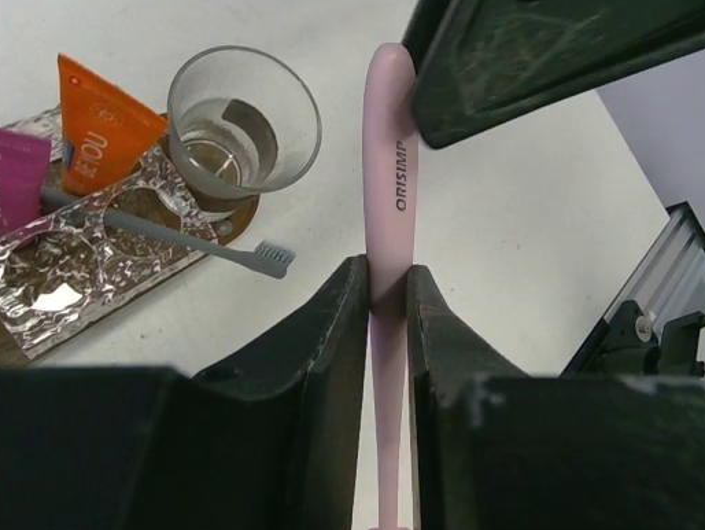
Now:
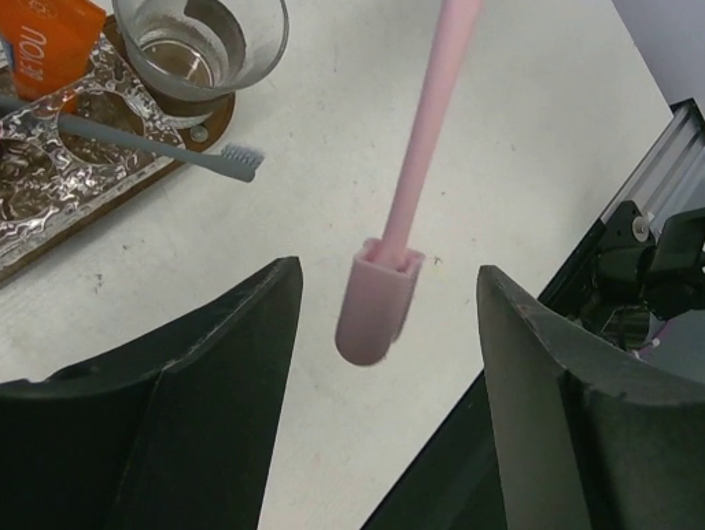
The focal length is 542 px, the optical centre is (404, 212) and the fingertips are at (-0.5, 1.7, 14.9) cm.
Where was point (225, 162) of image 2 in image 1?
[258, 259]
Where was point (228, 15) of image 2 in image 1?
[264, 122]
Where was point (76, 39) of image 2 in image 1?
[134, 143]
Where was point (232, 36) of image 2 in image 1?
[265, 140]
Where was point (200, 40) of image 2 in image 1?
[233, 141]
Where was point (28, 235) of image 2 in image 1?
[64, 324]
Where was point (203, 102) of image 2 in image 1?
[235, 200]
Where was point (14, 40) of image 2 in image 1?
[77, 143]
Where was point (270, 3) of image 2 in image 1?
[305, 113]
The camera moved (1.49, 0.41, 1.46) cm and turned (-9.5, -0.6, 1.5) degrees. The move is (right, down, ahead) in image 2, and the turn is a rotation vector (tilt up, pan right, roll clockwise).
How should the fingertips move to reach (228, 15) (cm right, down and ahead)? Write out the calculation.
Match in image 1: (264, 122)
Lens distortion: small
Without the rotation = (264, 122) rotated by (9.5, 0.6, -1.5) degrees = (261, 30)
Shift in x = 261 - 228 = 33 px
Pixels from centre = 261 - 404 = -143 px
Depth = (focal length * move right - pixels from centre * move ahead) / shift = (542 * 1.49 - (-143) * 1.46) / 33 = (807.58 - (-208.78)) / 33 = 1016.36 / 33 = 30.8 cm
Right of the camera = (x - centre x) * depth / focal length = (228 - 404) * 30.8 / 542 = -10.0 cm
Down from the camera = (y - centre y) * depth / focal length = (15 - 212) * 30.8 / 542 = -11.2 cm
Offset = (right, down, depth) - fingertips = (-10.0, -11.2, 30.8) - (-0.5, 1.7, 14.9) = (-9.5, -12.9, 15.9) cm
Would the fingertips close on that exact spot? no
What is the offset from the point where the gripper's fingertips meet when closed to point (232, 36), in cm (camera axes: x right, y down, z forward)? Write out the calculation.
Match in image 1: (265, 140)
Lens distortion: small
Without the rotation = (265, 140) rotated by (9.5, 0.6, -1.5) degrees = (263, 50)
Shift in x = 263 - 232 = 31 px
Pixels from centre = 263 - 404 = -141 px
Depth = (focal length * move right - pixels from centre * move ahead) / shift = (542 * 1.49 - (-141) * 1.46) / 31 = (807.58 - (-205.86)) / 31 = 1013.44 / 31 = 32.7 cm
Right of the camera = (x - centre x) * depth / focal length = (232 - 404) * 32.7 / 542 = -10.4 cm
Down from the camera = (y - centre y) * depth / focal length = (36 - 212) * 32.7 / 542 = -10.6 cm
Offset = (right, down, depth) - fingertips = (-10.4, -10.6, 32.7) - (-0.5, 1.7, 14.9) = (-9.9, -12.3, 17.8) cm
Would the fingertips close on that exact spot? no
